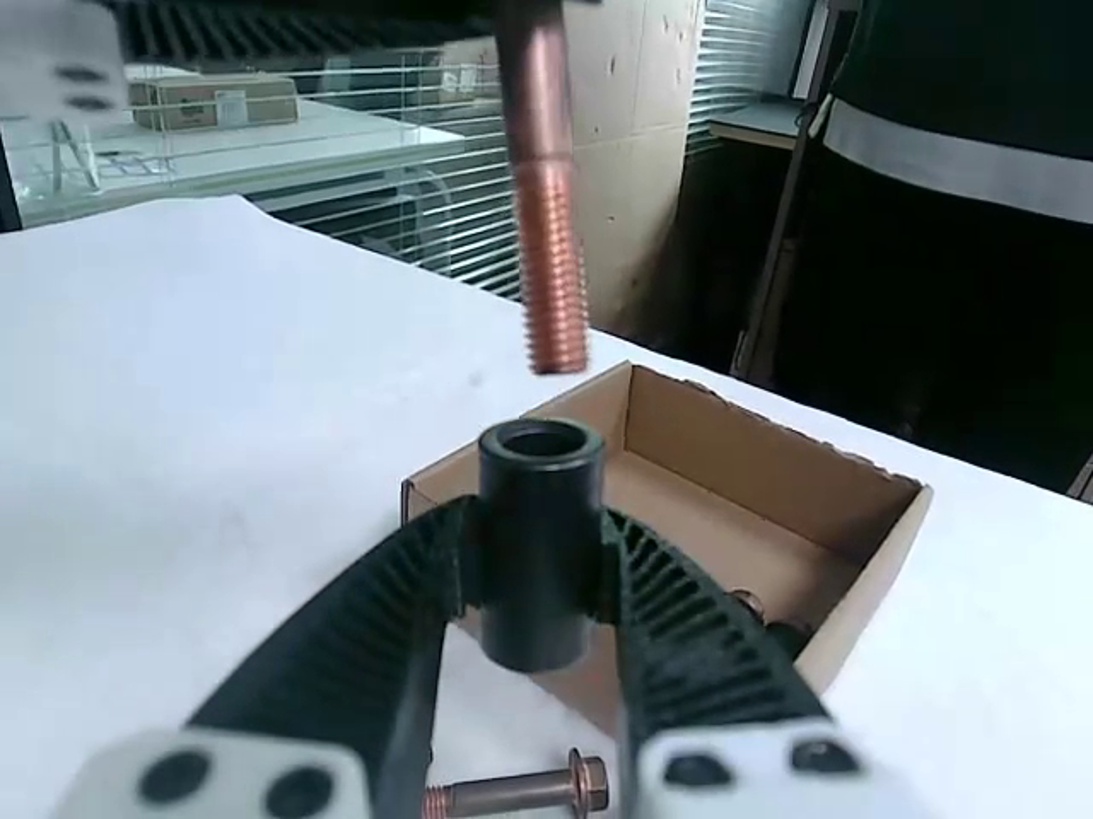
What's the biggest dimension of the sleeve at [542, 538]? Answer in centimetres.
4.3 cm
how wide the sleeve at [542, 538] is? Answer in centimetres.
2.0 cm
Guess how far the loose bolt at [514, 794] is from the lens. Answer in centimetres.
23.4 cm
